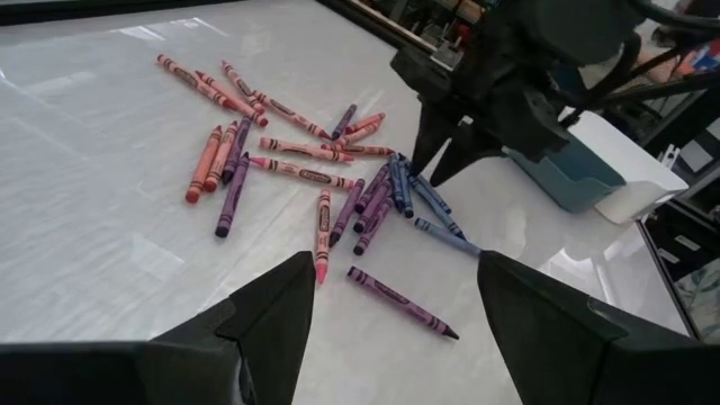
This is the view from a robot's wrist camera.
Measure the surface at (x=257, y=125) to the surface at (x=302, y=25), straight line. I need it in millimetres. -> 284 mm
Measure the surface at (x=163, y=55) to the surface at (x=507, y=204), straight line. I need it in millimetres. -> 388 mm
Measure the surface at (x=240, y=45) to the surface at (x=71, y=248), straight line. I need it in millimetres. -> 301 mm
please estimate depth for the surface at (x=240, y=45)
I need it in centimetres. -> 40.2 cm
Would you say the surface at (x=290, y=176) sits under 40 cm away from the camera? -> yes
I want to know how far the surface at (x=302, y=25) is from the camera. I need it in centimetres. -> 52.3 cm
